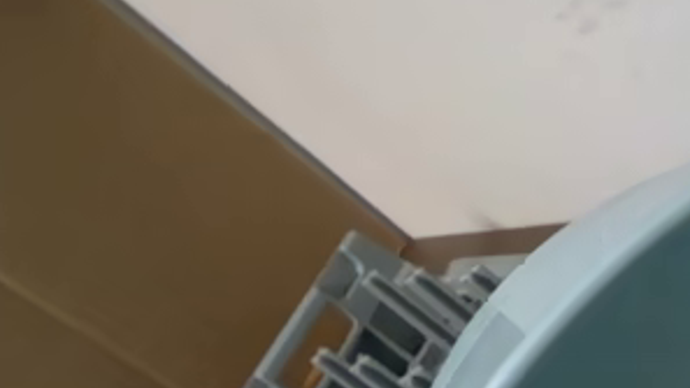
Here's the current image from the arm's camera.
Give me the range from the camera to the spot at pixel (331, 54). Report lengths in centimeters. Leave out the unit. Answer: 49.0
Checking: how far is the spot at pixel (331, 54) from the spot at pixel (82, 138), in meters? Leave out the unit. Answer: 0.214
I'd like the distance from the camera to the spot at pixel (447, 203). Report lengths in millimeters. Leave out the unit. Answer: 573
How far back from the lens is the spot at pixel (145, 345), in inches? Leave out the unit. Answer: 23.0
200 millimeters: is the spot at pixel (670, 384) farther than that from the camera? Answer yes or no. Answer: no
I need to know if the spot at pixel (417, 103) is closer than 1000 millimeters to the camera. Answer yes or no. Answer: yes
